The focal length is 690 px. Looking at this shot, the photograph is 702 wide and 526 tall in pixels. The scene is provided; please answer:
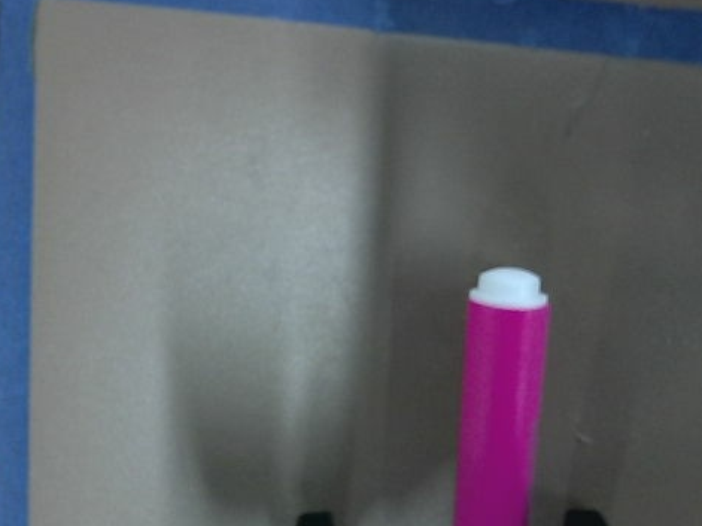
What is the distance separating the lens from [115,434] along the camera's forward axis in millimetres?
150

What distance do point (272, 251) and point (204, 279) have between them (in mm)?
15

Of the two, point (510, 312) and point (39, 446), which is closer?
point (510, 312)

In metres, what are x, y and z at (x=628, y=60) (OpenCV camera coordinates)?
(0.054, -0.040, 0.135)

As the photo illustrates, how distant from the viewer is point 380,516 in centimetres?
14.9

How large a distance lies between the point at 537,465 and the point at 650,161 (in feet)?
0.223

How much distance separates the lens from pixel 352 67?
0.137 m

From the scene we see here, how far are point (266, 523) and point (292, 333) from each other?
0.044 m

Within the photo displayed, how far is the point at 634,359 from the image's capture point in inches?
5.58

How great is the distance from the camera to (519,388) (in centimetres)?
13.0

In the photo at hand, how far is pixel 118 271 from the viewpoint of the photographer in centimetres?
14.5

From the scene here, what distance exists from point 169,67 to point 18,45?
1.16 inches

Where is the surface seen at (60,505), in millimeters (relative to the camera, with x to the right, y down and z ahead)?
(-64, 53, 153)

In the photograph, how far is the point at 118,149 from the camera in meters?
0.142

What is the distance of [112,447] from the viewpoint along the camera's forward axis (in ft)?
0.494

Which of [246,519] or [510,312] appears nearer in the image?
[510,312]

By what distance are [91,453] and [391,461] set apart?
0.065m

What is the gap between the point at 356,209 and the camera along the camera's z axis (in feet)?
0.462

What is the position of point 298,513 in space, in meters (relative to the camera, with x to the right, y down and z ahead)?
(-0.011, 0.055, 0.150)
